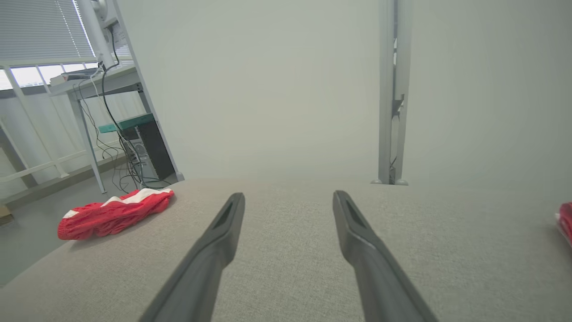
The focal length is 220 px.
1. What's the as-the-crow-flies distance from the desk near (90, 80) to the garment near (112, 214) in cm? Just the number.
121.5
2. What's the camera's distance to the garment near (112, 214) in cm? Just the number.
38.6
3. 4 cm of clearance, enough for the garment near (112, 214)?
nope
